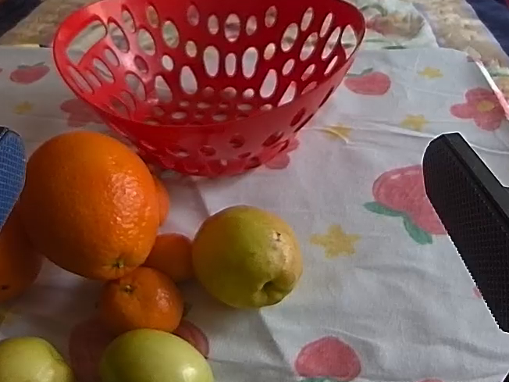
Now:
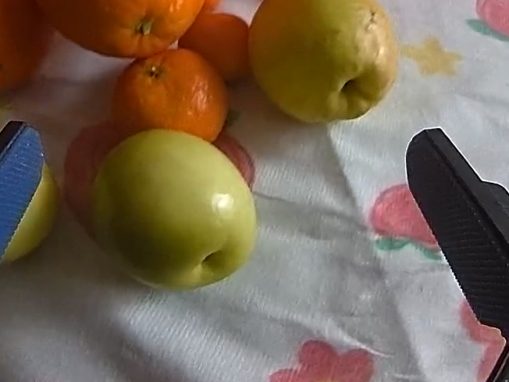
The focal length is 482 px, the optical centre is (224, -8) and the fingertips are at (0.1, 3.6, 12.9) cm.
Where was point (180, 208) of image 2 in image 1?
[164, 380]
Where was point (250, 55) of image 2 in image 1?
[194, 267]
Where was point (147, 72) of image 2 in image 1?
[123, 289]
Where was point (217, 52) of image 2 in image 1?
[169, 265]
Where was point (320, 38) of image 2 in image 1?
[242, 259]
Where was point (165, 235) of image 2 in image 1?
out of view
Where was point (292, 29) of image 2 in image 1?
[222, 254]
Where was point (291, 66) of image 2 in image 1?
[224, 278]
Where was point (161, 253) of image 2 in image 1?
out of view
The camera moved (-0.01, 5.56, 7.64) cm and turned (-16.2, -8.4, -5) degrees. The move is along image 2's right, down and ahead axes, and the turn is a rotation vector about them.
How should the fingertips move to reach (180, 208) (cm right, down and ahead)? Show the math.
Same point in image 1: (164, 380)
Lens distortion: too large to triangulate
Estimated depth ≈ 12.6 cm
Right of the camera ≈ -1.2 cm
Down from the camera ≈ 6.1 cm
Offset = (right, down, depth) − fingertips = (-1.2, 6.1, 12.6) − (0.1, 3.6, 12.9) = (-1.3, 2.5, -0.3) cm
Would closing now pinch that exact spot? no
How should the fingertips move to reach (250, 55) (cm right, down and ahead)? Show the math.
Same point in image 1: (194, 267)
Lens distortion: too large to triangulate
Estimated depth ≈ 19.3 cm
Right of the camera = (x − centre x) × depth ÷ focal length = (250 − 224) × 19.3 ÷ 482 = 1.0 cm
Down from the camera = (y − centre y) × depth ÷ focal length = (55 − (-8)) × 19.3 ÷ 482 = 2.5 cm
Offset = (right, down, depth) − fingertips = (1.0, 2.5, 19.3) − (0.1, 3.6, 12.9) = (0.9, -1.1, 6.4) cm
Would closing now pinch that exact spot? no
